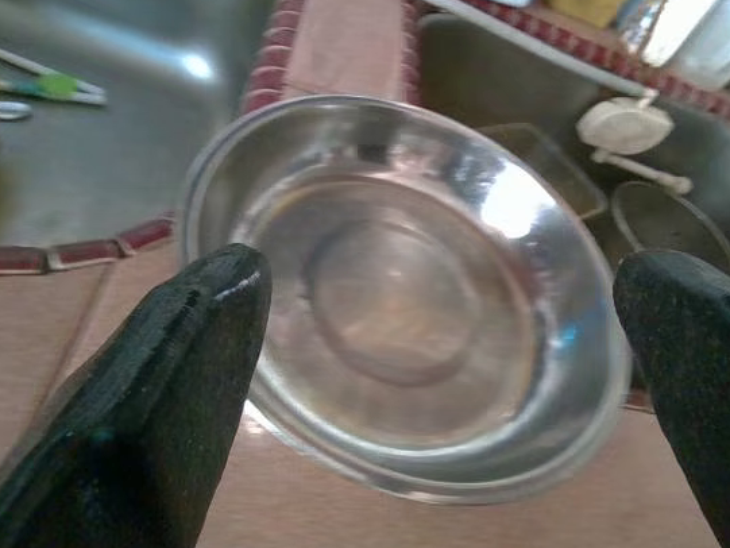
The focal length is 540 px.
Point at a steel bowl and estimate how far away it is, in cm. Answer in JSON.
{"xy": [402, 290], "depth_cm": 20.9}
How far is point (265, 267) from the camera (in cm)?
9.6
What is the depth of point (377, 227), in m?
0.226
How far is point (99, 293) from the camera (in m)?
0.164
